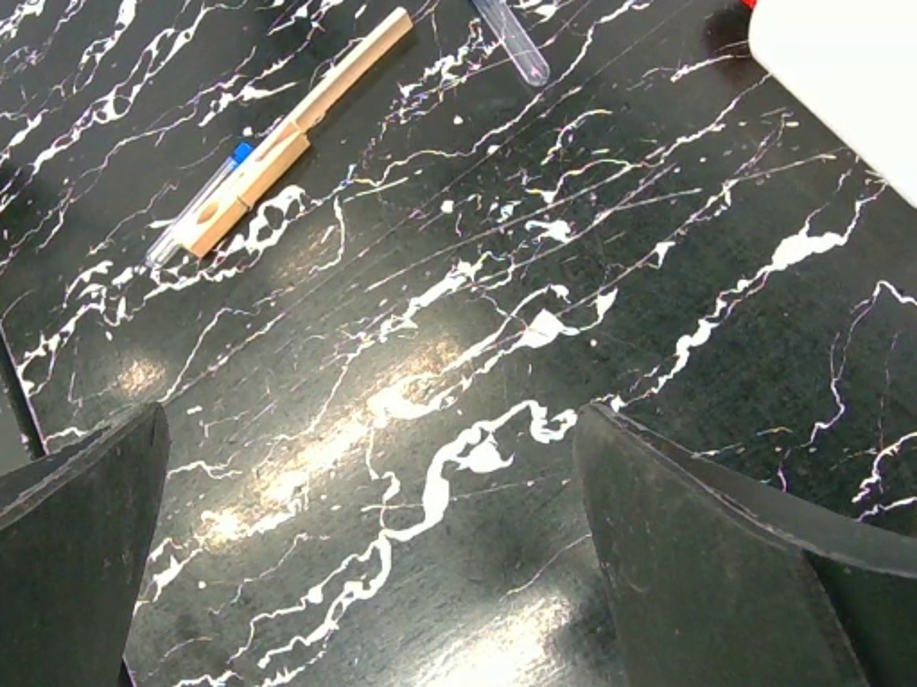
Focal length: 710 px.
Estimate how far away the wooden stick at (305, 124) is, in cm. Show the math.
Physical size ≈ 17.4 cm
Opposite edges: (185, 246), (409, 21)
Size in the image = √((409 − 185)² + (246 − 21)²) = 317 px
Depth = focal length × physical size ÷ size in the image = 710 × 17.4 ÷ 317 = 39.0 cm
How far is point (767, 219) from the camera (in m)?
0.293
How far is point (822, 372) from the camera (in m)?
0.270
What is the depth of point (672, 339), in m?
0.292
